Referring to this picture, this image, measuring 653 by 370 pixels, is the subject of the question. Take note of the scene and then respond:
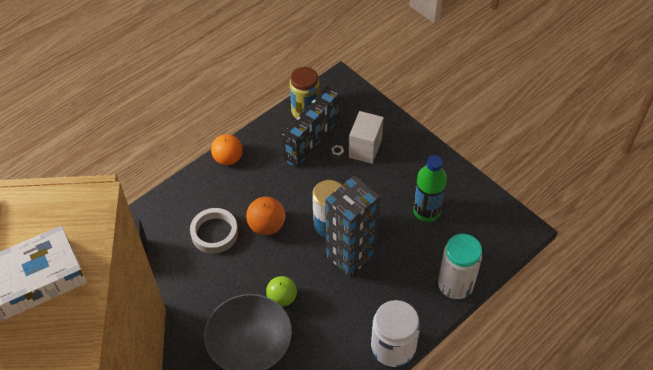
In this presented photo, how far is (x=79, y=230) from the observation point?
127.0 centimetres

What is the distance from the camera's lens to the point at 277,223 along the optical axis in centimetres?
173.0

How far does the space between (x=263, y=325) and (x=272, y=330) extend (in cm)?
2.0

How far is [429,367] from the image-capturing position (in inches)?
101.53

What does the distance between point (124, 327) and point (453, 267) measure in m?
0.621

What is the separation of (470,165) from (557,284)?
103.2cm

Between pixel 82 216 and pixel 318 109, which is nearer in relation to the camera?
pixel 82 216

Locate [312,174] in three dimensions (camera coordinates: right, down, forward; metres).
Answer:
(-0.031, -0.023, 1.863)

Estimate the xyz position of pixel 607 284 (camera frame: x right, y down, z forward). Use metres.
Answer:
(0.909, 0.320, 2.738)

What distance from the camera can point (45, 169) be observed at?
3.029 m

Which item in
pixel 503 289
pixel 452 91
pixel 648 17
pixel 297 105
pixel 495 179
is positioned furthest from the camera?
pixel 648 17

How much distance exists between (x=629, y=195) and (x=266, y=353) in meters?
1.786

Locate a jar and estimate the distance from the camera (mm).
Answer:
(303, 89), 1860 mm

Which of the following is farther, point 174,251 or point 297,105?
point 297,105

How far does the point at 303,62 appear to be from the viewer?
10.890 feet

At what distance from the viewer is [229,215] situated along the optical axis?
177.5cm

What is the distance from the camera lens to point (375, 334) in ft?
5.049

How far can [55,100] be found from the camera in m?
3.217
